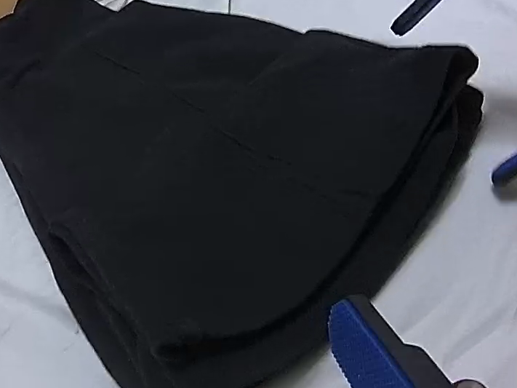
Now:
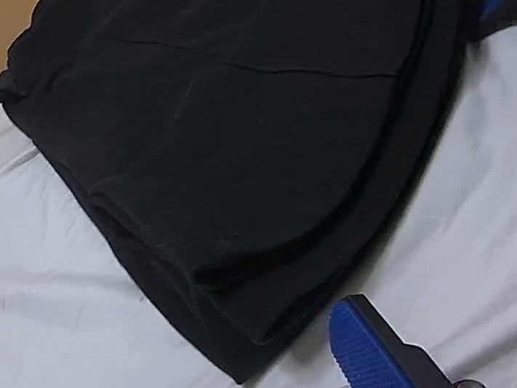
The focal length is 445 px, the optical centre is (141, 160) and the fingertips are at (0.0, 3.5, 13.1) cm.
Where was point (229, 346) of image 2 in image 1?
out of view
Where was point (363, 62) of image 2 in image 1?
[350, 176]
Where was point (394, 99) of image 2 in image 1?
[371, 220]
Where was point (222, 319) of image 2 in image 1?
[167, 384]
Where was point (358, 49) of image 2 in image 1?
[350, 159]
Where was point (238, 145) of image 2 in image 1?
[210, 215]
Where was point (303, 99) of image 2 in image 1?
[285, 191]
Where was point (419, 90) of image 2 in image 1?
[395, 214]
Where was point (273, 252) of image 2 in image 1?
[227, 333]
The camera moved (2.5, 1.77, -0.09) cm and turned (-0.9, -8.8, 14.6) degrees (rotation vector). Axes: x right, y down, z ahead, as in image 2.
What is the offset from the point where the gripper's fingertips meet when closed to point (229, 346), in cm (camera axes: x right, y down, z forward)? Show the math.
Same point in image 1: out of view, so can't triangulate
Estimated depth ≈ 16.5 cm
Right of the camera ≈ 3.5 cm
Down from the camera ≈ 7.4 cm
Offset = (right, down, depth) - fingertips = (3.5, 7.4, 16.5) - (0.0, 3.5, 13.1) = (3.5, 3.9, 3.4) cm
Would the fingertips close on that exact spot? no
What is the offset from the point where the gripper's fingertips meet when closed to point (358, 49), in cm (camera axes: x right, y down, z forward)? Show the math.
Same point in image 1: (350, 159)
Lens distortion: too large to triangulate
Estimated depth ≈ 17.9 cm
Right of the camera ≈ 9.8 cm
Down from the camera ≈ -5.0 cm
Offset = (right, down, depth) - fingertips = (9.8, -5.0, 17.9) - (0.0, 3.5, 13.1) = (9.8, -8.5, 4.8) cm
Would the fingertips close on that exact spot? no
